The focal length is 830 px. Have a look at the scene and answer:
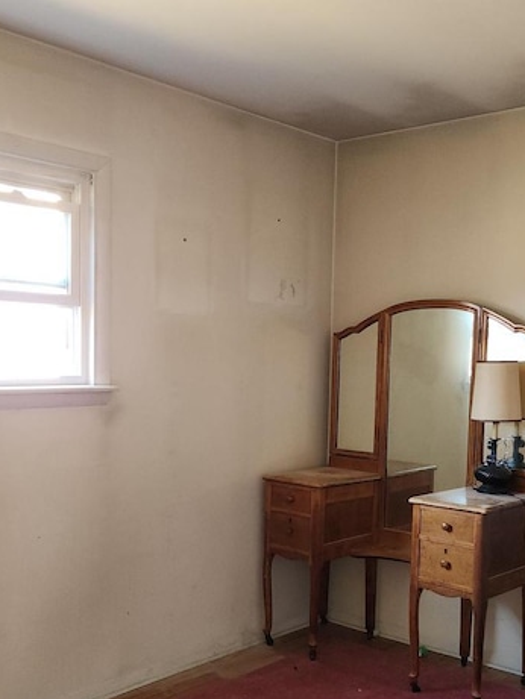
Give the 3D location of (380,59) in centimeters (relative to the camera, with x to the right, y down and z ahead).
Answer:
(42, -103, 306)

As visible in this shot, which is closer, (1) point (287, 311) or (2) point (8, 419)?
(2) point (8, 419)

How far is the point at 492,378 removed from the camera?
11.0 feet

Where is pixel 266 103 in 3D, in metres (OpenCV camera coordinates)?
(0.02, -1.04, 3.63)

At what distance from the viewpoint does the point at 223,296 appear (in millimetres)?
3676

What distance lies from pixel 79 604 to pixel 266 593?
96 centimetres

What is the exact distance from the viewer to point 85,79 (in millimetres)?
3145

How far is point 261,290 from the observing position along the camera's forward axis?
3.86 m

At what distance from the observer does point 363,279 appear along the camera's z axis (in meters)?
4.11

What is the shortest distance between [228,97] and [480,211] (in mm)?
1203

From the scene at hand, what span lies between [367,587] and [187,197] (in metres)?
1.99

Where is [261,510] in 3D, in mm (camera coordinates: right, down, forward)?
(-3, 759, 3854)

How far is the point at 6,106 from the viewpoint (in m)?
2.90

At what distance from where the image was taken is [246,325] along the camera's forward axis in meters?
3.79

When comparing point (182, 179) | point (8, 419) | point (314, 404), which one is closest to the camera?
point (8, 419)

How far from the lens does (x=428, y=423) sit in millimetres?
3790

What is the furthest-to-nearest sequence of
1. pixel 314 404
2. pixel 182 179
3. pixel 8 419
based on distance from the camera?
pixel 314 404
pixel 182 179
pixel 8 419

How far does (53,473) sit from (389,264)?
1.90 metres

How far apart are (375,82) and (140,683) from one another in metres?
2.56

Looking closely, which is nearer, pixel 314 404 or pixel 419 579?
pixel 419 579

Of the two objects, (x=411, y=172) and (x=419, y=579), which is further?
(x=411, y=172)

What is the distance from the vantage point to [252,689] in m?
3.26

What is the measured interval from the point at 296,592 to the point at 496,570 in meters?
1.22
